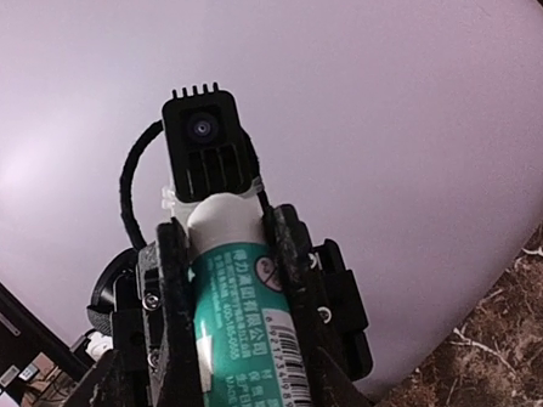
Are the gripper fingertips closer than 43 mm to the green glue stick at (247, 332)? yes
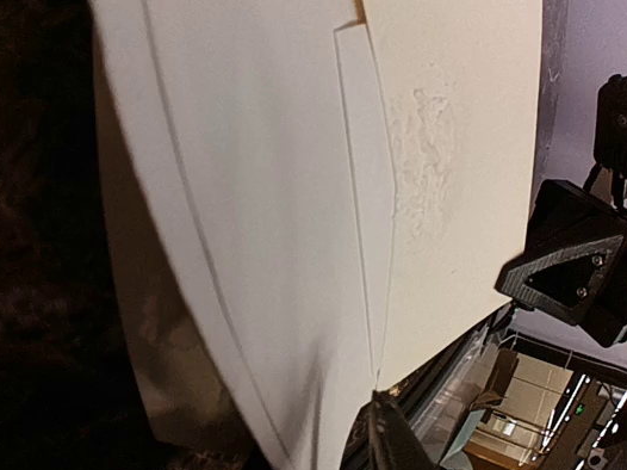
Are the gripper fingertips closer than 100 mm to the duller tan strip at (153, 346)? yes
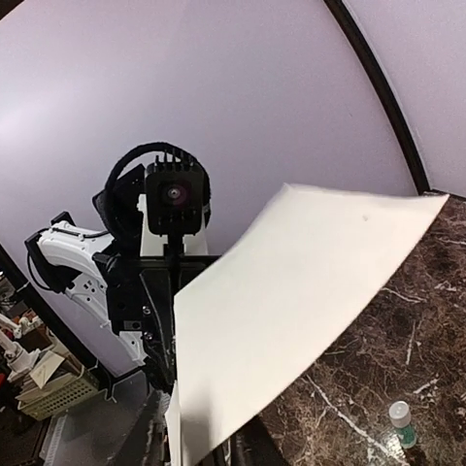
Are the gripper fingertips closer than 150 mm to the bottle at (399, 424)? no
